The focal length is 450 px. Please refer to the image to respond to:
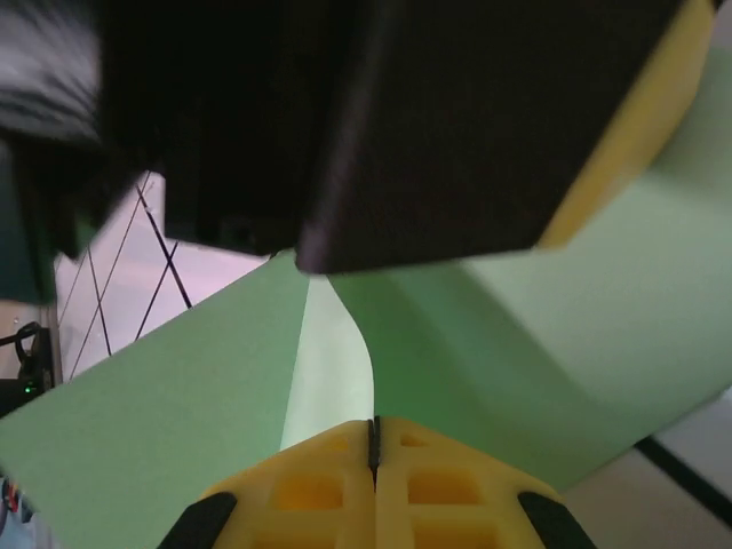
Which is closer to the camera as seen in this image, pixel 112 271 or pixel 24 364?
pixel 112 271

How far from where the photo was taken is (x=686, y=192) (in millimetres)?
86

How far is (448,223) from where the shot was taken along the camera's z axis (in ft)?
0.206

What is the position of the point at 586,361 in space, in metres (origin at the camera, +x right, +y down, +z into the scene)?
(0.046, 0.017, 0.094)

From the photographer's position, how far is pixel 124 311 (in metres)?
0.322

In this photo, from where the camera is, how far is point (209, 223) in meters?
0.065

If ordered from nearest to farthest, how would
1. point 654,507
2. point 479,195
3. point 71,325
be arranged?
point 479,195, point 654,507, point 71,325

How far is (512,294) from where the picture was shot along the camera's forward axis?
109 millimetres

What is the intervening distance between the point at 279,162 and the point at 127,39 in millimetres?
25

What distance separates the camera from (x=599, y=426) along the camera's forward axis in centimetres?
9.0

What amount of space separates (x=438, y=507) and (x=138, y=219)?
1.101ft

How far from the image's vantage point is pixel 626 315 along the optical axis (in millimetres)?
90

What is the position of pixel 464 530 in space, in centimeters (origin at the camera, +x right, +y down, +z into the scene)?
(1.3, 3.2, 5.8)

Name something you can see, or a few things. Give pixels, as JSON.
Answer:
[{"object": "paper", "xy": [172, 389]}]

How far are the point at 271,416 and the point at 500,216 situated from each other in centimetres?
10.0

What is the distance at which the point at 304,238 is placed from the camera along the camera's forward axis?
0.216 ft

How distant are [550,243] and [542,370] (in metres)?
0.043

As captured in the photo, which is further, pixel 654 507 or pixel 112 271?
pixel 112 271
